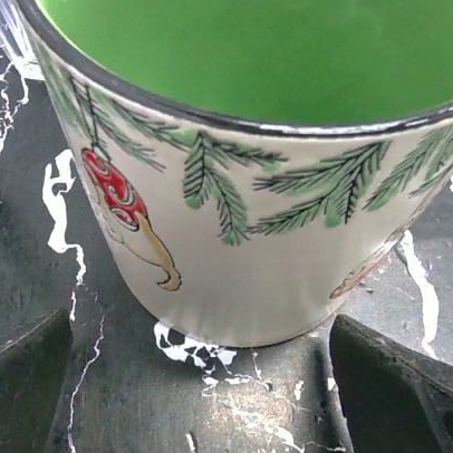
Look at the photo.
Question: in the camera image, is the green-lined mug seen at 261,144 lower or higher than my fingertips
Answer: higher

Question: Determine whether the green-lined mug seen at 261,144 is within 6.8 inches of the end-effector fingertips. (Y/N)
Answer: Y

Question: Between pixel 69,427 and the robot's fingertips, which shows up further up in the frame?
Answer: the robot's fingertips

